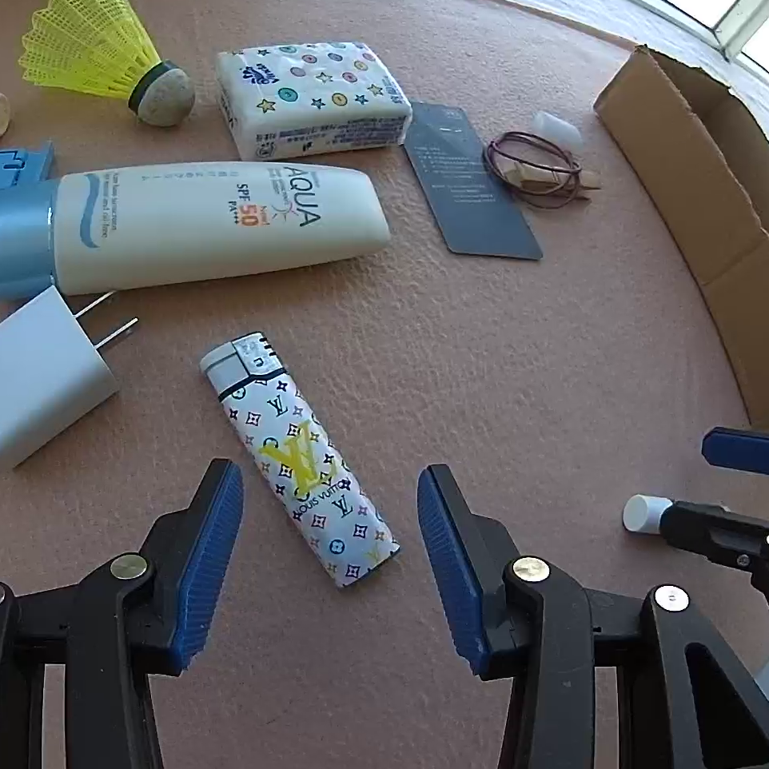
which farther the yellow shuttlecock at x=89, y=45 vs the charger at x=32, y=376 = the yellow shuttlecock
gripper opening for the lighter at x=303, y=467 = 2.2 cm
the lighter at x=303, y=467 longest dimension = 8.1 cm
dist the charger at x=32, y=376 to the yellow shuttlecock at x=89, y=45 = 13.7 cm
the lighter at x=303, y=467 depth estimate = 13.9 cm
